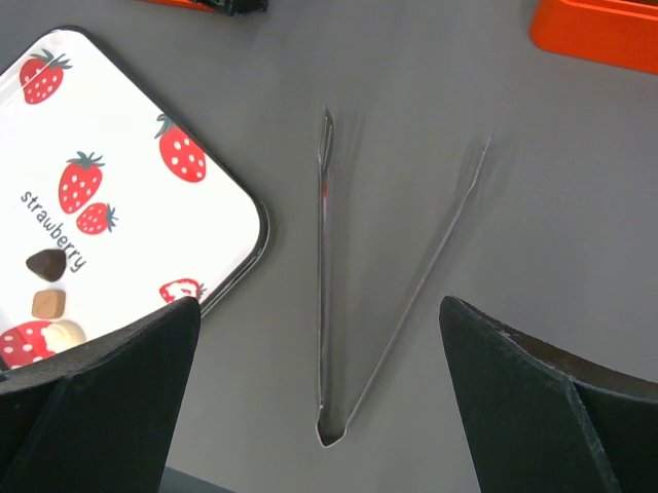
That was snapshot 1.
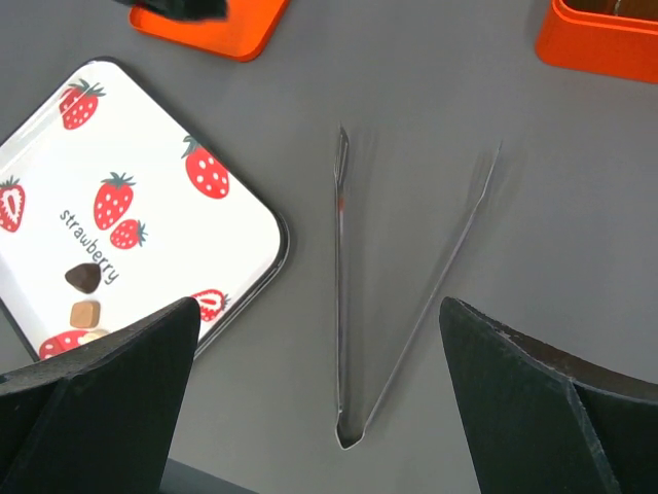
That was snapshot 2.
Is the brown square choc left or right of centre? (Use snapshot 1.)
left
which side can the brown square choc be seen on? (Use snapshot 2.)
left
